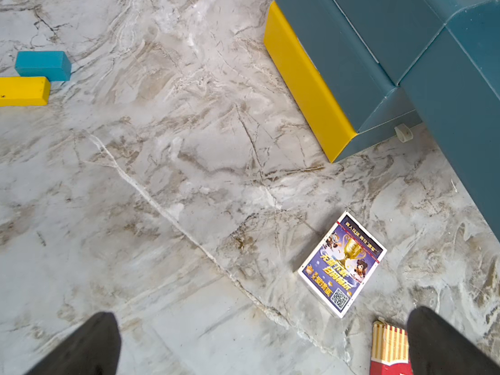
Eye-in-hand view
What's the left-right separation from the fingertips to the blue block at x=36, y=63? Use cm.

left by 26.5 cm

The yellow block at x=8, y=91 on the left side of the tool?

yes

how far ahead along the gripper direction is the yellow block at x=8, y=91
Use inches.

10.8 in

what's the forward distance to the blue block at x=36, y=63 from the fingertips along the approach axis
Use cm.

29.7 cm

